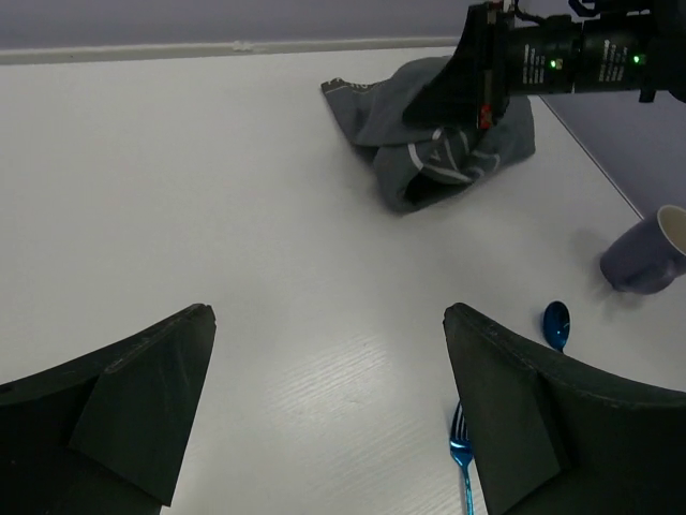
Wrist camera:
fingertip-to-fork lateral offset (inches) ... 4 right
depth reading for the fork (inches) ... 15
